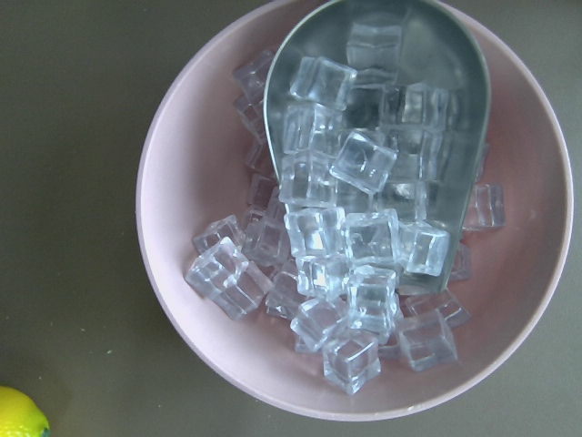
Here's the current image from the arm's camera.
Estimate depth: the spot at x=466, y=259.
[A] 0.25 m [B] 0.39 m
Answer: [A]
Give me the depth of the spot at x=374, y=328.
[A] 0.02 m [B] 0.21 m [C] 0.10 m [D] 0.05 m
Answer: [B]
distance from camera to the spot at x=557, y=132?
[A] 0.30 m [B] 0.48 m [C] 0.19 m
Answer: [C]
Depth reading at the spot at x=444, y=303?
[A] 0.22 m [B] 0.11 m
Answer: [A]
Straight-line distance, the spot at x=493, y=312 to the spot at x=466, y=259?
[A] 0.04 m [B] 0.02 m
Answer: [A]
Tell me how far it is between the spot at x=557, y=132 and the spot at x=444, y=303.
[A] 0.15 m [B] 0.10 m [C] 0.07 m
Answer: [B]
I need the actual distance from the spot at x=355, y=196 to the spot at x=92, y=34, not the on-screen one.
[A] 0.16 m [B] 0.23 m
Answer: [B]
Compared with the spot at x=92, y=34, is the spot at x=355, y=196 farther from the camera?
[A] No [B] Yes
Answer: [A]
